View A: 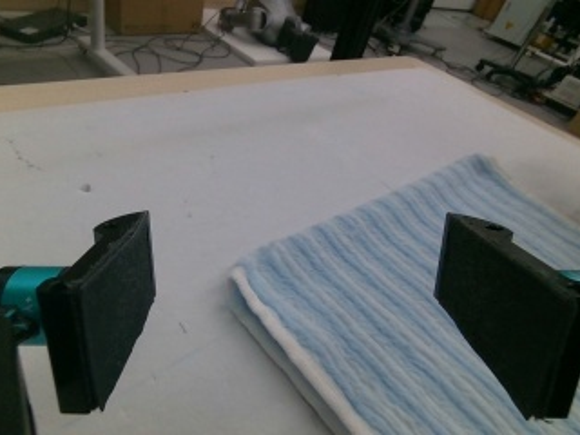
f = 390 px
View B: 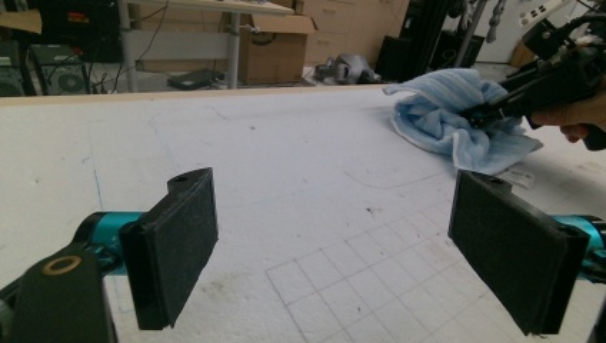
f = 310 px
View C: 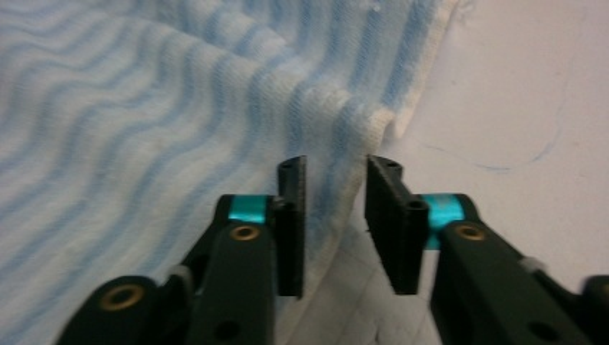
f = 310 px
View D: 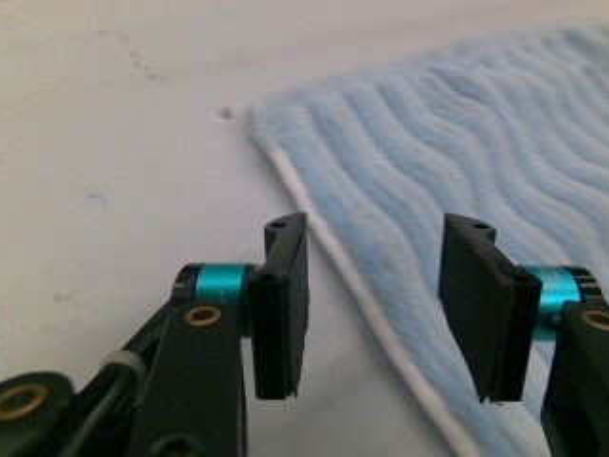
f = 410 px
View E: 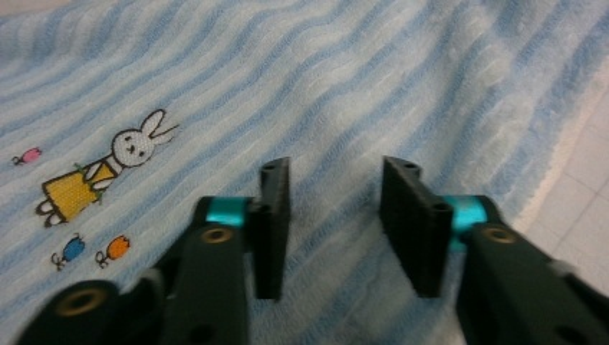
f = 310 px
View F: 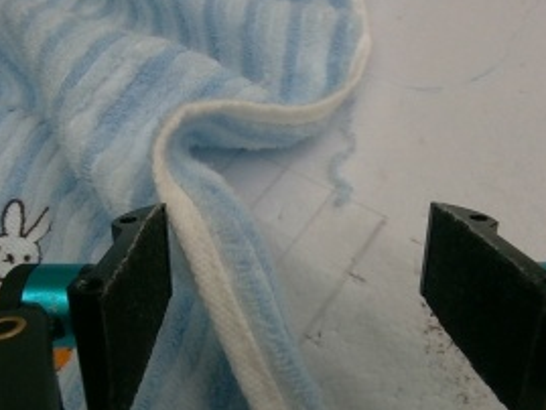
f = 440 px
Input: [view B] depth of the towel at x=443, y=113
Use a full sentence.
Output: The distance between the lens and the towel at x=443, y=113 is 35.9 cm.
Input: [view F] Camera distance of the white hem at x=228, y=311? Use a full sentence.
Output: Along the camera's viewing axis, the white hem at x=228, y=311 is 9.2 cm out.
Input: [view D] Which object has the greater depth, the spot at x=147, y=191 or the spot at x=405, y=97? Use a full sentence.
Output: As for the spot at x=147, y=191 and the spot at x=405, y=97, the farther away is the spot at x=405, y=97.
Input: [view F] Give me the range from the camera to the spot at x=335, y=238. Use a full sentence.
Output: The photo places the spot at x=335, y=238 at a depth of 14.1 cm.
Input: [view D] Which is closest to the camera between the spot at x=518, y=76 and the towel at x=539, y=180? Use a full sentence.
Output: Of the spot at x=518, y=76 and the towel at x=539, y=180, the one in front from the camera's view is the towel at x=539, y=180.
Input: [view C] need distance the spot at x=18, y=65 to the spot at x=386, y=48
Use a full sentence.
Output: A string stretched from the spot at x=18, y=65 to the spot at x=386, y=48 would measure 16.8 cm.
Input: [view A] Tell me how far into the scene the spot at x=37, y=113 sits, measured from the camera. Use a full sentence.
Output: The spot at x=37, y=113 has a depth from the camera of 24.8 cm.
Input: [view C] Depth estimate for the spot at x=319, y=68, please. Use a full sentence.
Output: The camera depth at the spot at x=319, y=68 is 13.5 cm.
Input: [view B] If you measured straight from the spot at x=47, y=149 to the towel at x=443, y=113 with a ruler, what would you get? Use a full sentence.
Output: Between the spot at x=47, y=149 and the towel at x=443, y=113, the distance is 38.4 cm.
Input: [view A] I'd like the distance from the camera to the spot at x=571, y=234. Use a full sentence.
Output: The camera's distance to the spot at x=571, y=234 comes out to 31.9 cm.
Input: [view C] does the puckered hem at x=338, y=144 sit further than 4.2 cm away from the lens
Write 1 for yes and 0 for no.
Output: 1
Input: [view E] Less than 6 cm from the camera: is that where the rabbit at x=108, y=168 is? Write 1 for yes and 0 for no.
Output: 0
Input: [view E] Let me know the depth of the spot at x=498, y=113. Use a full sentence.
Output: Seen from the camera, the spot at x=498, y=113 lies at a depth of 12.3 cm.
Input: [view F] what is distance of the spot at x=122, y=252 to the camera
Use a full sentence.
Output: The photo places the spot at x=122, y=252 at a depth of 7.6 cm.
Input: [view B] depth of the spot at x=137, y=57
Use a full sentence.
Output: The camera's distance to the spot at x=137, y=57 comes out to 160.6 cm.
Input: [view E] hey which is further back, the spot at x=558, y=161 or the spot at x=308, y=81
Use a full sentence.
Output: Seen from the camera, of the spot at x=558, y=161 and the spot at x=308, y=81 the further one is the spot at x=308, y=81.
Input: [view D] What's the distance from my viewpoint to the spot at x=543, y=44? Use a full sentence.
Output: The spot at x=543, y=44 appears at a camera distance of 23.9 cm.
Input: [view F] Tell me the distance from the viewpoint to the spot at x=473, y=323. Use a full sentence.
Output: In camera coordinates, the spot at x=473, y=323 has a depth of 8.3 cm.
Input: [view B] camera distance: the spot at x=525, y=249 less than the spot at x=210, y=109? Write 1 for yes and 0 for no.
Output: 1
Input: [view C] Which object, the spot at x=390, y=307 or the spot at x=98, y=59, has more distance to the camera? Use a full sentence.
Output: From the camera's viewpoint, the farther of the spot at x=390, y=307 and the spot at x=98, y=59 is the spot at x=98, y=59.
